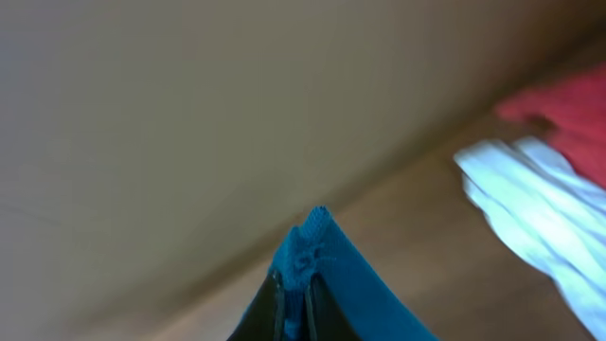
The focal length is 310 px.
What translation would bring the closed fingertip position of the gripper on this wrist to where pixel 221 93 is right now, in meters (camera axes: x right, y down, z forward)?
(-0.080, -0.113, 0.217)

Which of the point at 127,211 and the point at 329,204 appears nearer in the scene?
the point at 127,211

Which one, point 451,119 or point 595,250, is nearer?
point 595,250

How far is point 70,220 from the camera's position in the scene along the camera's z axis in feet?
1.18

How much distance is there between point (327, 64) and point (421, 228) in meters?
0.27

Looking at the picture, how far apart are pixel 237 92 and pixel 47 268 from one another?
1.169 feet

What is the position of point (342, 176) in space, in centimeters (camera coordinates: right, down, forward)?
(6.7, 1.1, 48.8)

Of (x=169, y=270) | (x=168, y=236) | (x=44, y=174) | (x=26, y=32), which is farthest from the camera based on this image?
(x=169, y=270)

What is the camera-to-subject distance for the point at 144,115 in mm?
300

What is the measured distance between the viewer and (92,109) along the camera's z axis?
0.910ft

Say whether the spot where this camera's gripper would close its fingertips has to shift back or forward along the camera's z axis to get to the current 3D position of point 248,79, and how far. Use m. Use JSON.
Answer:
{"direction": "forward", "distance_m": 0.216}

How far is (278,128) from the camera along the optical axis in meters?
0.37

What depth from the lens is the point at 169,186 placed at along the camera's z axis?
376 mm

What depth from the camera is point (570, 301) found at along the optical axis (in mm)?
322

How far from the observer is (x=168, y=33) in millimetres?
256

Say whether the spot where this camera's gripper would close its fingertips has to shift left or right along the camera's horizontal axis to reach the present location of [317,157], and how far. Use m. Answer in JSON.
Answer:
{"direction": "right", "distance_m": 0.025}

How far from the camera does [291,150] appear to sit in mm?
406

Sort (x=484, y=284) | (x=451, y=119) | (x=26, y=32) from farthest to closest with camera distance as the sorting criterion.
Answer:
(x=451, y=119), (x=484, y=284), (x=26, y=32)

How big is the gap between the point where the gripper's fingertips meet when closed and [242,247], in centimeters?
46.4

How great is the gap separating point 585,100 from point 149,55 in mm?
510

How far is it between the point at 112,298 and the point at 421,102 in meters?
0.58

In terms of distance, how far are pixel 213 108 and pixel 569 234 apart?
1.355 ft

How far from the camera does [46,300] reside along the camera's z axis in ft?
1.50

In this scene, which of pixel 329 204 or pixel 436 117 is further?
pixel 329 204

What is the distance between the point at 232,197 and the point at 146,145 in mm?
144

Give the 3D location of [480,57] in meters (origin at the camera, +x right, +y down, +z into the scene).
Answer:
(0.239, -0.149, 0.404)

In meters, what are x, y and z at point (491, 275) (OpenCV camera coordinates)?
(0.235, 0.129, 0.372)
